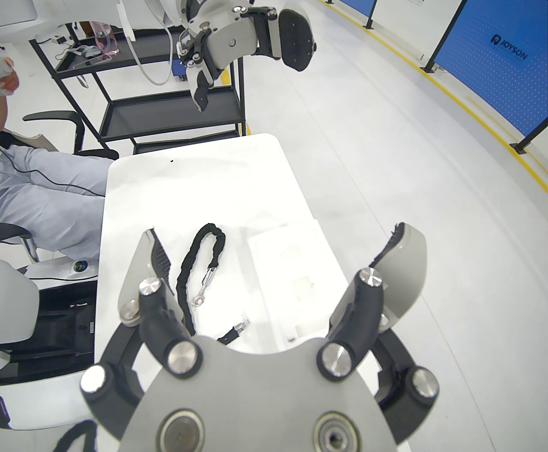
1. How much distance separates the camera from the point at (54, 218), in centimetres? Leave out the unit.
63.7
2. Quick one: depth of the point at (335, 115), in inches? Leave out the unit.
72.9
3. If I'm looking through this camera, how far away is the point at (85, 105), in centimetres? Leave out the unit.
185.1
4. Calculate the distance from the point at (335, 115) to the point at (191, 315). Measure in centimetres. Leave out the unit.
198.9
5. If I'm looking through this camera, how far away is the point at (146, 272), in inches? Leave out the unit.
3.7
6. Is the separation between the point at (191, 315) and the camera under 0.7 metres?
yep
